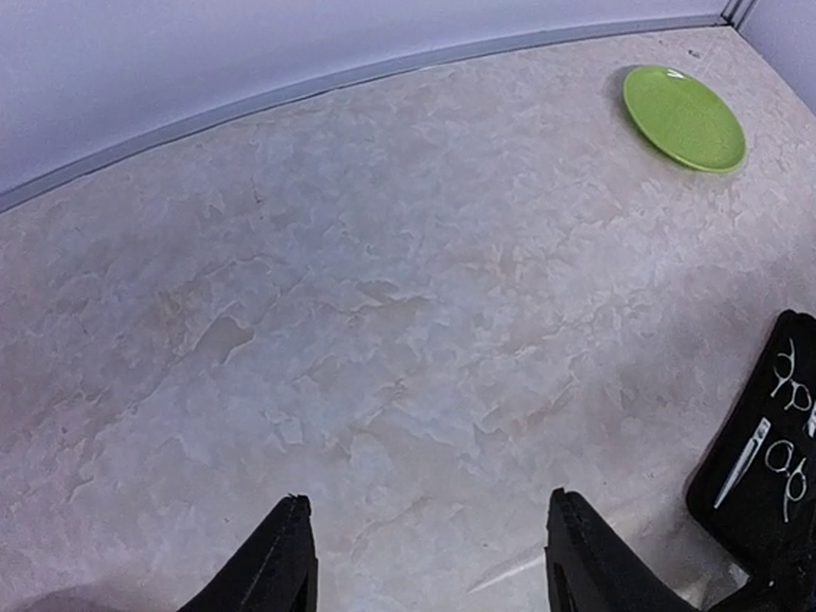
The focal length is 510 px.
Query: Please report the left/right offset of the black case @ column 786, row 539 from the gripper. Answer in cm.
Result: right: 27.4 cm
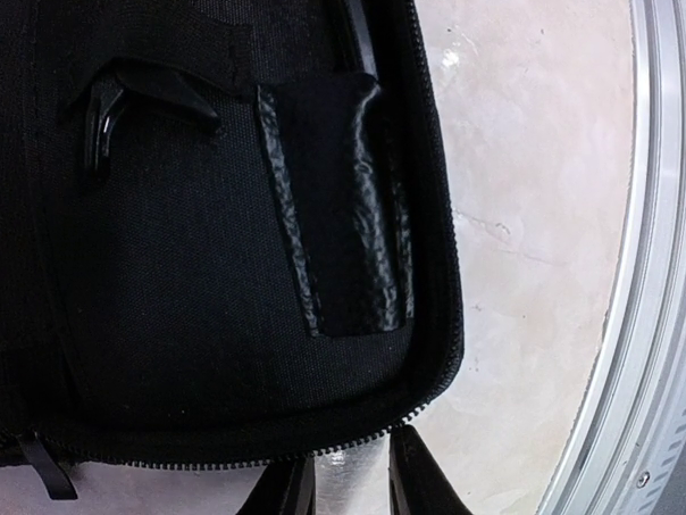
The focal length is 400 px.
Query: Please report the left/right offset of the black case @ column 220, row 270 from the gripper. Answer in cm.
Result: left: 2.8 cm
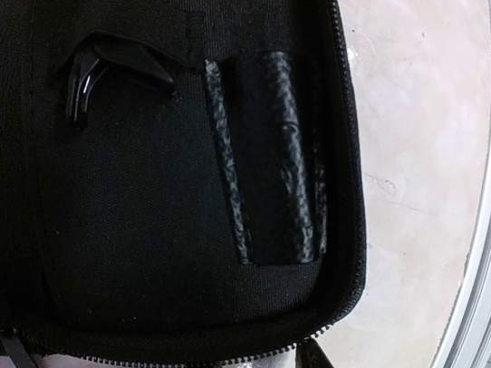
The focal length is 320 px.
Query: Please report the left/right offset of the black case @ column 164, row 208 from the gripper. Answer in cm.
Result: left: 2.5 cm
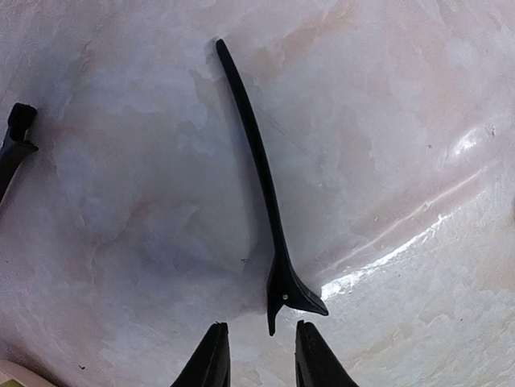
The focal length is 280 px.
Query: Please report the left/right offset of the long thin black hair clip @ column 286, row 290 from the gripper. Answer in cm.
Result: right: 1.1 cm
